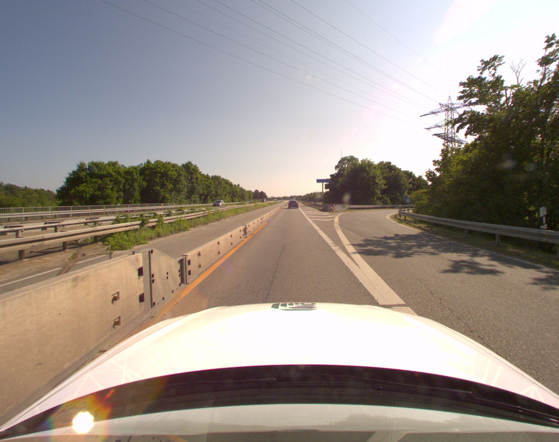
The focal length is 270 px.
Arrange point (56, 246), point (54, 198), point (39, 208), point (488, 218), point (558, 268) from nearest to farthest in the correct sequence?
point (558, 268) → point (56, 246) → point (488, 218) → point (39, 208) → point (54, 198)

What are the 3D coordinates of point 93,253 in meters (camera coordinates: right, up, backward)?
(-5.77, -0.95, -8.83)

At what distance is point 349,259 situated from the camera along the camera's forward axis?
7.02 m

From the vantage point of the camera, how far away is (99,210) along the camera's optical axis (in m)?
35.7

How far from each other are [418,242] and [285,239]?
491 centimetres

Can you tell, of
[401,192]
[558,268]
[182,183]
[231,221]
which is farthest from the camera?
[401,192]

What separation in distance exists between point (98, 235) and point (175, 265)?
6.55 meters

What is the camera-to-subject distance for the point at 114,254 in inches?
345

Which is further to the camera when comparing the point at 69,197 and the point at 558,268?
the point at 69,197

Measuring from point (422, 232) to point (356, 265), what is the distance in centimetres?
832

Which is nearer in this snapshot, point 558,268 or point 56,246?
point 558,268

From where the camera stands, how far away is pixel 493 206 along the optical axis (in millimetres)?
12280

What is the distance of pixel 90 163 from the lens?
4027cm

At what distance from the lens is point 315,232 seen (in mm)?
12792

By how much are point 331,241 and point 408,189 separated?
65.9 meters

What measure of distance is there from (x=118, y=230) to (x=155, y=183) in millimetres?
43277

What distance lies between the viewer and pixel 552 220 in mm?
12056

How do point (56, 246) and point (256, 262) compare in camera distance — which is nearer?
point (256, 262)

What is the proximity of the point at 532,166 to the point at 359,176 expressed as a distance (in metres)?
43.3

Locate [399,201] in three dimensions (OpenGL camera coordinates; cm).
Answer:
(2969, 487, -6605)

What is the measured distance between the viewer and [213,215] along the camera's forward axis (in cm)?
2374

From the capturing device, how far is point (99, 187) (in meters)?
36.9

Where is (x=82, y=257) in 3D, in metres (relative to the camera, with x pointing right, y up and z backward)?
(-5.77, -1.03, -8.33)
